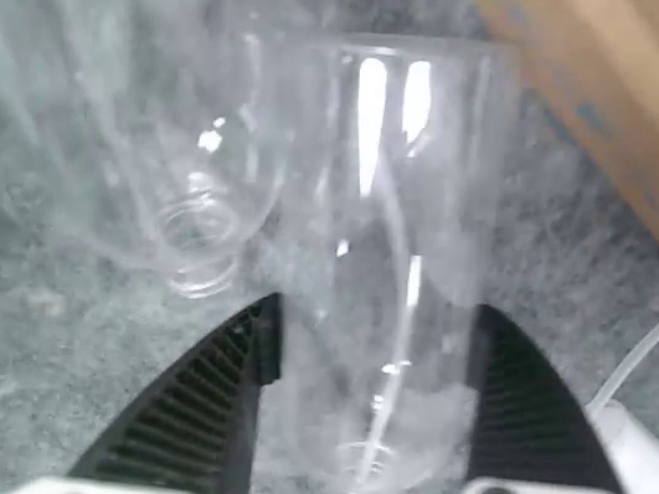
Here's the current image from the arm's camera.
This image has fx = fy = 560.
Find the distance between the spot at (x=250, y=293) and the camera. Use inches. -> 5.6
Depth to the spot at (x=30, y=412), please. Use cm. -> 15.7
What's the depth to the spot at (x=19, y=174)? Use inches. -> 5.3
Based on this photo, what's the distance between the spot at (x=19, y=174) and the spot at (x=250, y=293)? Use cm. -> 6.0
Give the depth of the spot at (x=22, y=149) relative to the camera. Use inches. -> 5.2
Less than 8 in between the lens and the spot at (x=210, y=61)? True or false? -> true
